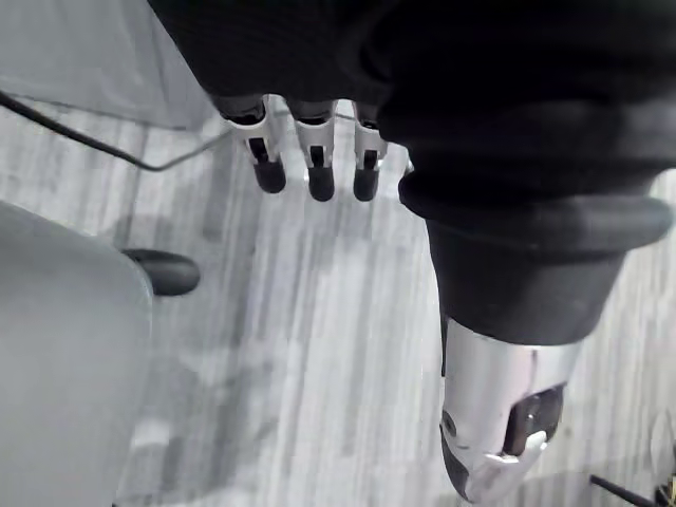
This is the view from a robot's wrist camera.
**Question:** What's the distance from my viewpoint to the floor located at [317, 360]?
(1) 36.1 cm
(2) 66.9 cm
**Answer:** (2) 66.9 cm

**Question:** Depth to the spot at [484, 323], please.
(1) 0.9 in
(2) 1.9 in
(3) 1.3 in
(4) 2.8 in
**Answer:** (4) 2.8 in

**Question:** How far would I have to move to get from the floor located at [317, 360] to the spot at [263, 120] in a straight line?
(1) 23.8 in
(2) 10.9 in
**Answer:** (1) 23.8 in

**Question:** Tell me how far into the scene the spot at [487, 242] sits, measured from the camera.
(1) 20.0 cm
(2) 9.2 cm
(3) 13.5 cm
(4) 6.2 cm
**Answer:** (4) 6.2 cm

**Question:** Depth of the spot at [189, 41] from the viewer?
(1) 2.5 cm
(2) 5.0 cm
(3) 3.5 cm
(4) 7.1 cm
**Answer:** (4) 7.1 cm

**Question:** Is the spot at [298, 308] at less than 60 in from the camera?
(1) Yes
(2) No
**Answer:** (1) Yes

